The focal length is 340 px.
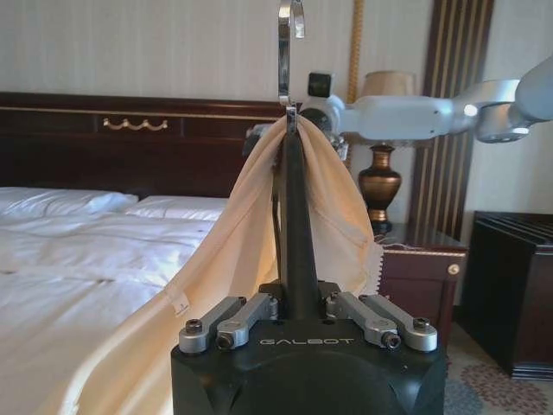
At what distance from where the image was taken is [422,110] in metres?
0.587

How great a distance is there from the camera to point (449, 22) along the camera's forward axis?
1.728m

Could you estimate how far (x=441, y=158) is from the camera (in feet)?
6.057

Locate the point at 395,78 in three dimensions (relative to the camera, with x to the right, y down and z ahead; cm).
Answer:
(51.7, -58.8, 149.6)

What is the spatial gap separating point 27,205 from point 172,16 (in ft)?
3.936

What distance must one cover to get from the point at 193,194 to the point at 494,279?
1622 mm

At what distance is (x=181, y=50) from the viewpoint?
1.828m

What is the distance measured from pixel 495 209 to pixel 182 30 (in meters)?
1.992

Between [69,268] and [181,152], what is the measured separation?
43.04 inches

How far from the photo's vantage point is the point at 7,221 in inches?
46.58

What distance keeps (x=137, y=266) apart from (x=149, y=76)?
136.2 cm

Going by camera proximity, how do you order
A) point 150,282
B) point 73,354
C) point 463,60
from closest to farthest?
point 73,354, point 150,282, point 463,60

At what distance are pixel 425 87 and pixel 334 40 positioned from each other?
54.3cm

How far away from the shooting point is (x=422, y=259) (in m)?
1.405

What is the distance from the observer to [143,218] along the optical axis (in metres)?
1.281

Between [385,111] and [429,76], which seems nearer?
[385,111]

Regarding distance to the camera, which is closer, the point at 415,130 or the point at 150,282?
the point at 415,130

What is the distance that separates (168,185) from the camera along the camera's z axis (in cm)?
190.9

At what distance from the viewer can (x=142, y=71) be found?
6.081ft

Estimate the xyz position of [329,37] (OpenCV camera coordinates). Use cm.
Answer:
(27.2, -91.8, 178.9)

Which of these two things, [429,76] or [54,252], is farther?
[429,76]

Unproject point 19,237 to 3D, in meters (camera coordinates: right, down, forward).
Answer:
(-0.775, 0.078, 1.011)

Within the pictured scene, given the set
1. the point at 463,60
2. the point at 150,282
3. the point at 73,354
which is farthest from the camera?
the point at 463,60
